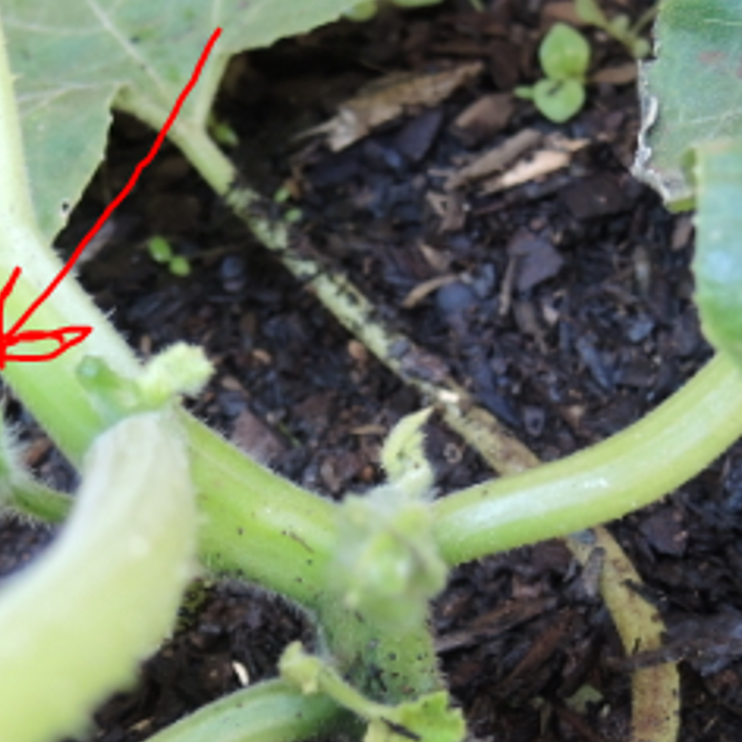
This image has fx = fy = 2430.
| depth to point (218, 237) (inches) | 21.0 |
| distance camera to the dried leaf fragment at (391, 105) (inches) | 21.4 |
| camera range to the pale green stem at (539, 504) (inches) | 14.8 |
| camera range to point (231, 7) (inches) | 20.9 |
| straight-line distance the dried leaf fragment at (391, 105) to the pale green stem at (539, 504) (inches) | 7.4 |
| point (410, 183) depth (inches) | 21.1 |
